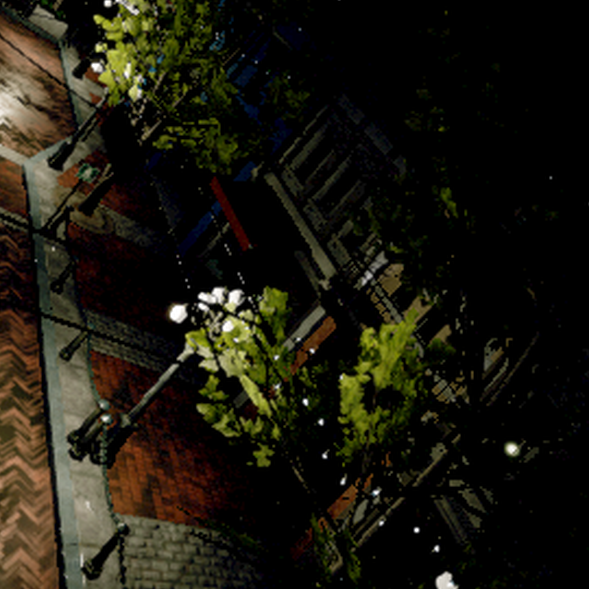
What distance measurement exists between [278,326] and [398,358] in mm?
2495

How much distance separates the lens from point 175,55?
15611 mm

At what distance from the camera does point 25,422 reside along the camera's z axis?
1174 centimetres

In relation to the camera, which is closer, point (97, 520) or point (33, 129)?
point (97, 520)

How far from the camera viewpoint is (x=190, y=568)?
1153cm

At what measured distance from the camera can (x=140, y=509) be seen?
1181 centimetres

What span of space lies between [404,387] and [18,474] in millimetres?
5852

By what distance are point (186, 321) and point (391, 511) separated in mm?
10290

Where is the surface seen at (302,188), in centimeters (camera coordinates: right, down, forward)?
(22, -273, 1761)

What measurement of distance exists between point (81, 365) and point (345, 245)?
6.03m

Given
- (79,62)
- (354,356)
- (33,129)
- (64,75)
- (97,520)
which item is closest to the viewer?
(97,520)

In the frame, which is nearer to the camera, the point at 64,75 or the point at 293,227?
the point at 293,227

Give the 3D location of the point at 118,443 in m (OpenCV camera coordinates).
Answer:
(-2.76, 2.32, 11.82)

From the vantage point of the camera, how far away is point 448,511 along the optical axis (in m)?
11.2

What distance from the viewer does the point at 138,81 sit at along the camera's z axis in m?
17.3

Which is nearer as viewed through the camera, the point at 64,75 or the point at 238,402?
the point at 238,402

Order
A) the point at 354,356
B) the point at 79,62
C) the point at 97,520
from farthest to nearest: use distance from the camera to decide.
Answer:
the point at 79,62
the point at 354,356
the point at 97,520

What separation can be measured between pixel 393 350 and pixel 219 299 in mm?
3094

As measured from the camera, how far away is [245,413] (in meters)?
15.8

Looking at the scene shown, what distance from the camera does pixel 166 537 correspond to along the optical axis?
1168cm

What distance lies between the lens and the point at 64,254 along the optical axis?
16.0m

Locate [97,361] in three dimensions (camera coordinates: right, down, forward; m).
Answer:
(-3.72, 1.20, 13.96)

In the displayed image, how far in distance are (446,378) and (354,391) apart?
2.58 m
